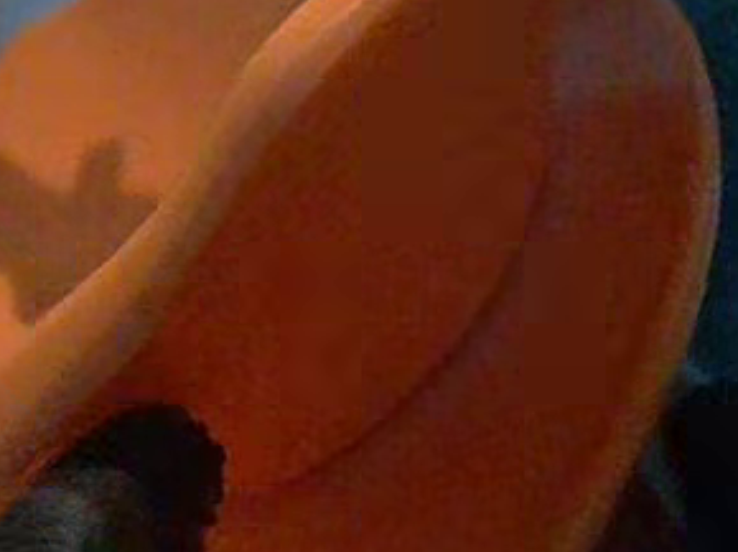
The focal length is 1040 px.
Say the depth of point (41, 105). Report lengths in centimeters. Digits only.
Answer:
22.3
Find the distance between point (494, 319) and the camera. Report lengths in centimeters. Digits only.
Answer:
12.7
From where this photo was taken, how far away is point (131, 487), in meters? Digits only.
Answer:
0.081
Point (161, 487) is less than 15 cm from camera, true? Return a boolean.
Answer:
true
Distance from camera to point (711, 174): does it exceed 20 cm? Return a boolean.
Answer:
false
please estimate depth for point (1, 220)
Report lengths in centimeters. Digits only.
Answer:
20.9
